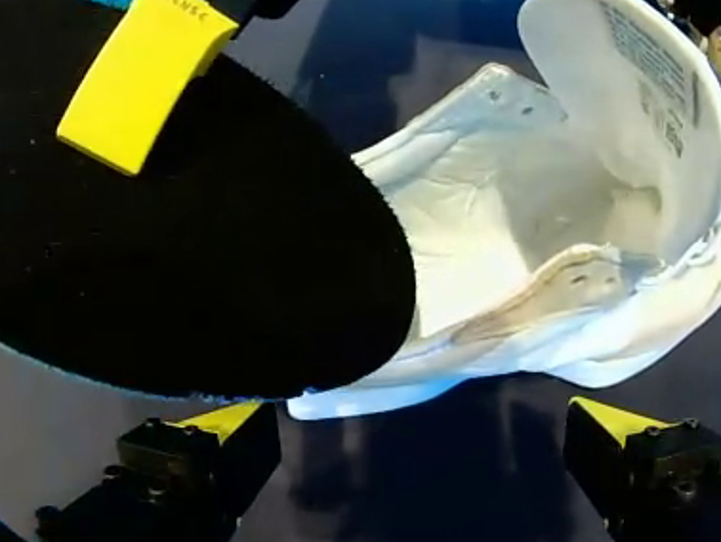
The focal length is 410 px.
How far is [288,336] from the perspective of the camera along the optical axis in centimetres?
8.2

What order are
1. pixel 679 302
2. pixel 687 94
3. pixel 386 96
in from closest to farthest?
1. pixel 687 94
2. pixel 679 302
3. pixel 386 96

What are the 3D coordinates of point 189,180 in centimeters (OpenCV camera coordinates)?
(-3.6, -1.8, 7.7)

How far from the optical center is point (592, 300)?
0.102 meters

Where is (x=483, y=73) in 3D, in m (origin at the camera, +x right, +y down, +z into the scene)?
(0.039, -0.065, 0.117)

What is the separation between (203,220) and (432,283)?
4.63 inches

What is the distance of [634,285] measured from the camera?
0.102m

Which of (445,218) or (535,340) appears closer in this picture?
(535,340)

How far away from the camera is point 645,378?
0.172 metres

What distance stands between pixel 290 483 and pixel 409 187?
0.510 ft

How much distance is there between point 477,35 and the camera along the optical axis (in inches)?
11.93

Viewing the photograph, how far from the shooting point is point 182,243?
73 millimetres

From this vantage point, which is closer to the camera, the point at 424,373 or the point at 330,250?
the point at 330,250

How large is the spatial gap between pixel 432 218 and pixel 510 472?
128 mm

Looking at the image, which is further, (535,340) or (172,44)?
(535,340)

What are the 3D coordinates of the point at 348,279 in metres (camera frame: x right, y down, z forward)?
(-0.003, 0.002, 0.097)

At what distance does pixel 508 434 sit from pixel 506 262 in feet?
0.280

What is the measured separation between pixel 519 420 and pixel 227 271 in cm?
16.3

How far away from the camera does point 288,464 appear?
189 millimetres

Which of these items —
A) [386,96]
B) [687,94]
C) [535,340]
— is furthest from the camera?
[386,96]

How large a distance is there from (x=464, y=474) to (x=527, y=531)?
0.045 metres

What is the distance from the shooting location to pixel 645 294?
13.5cm

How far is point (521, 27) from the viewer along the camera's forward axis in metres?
0.096
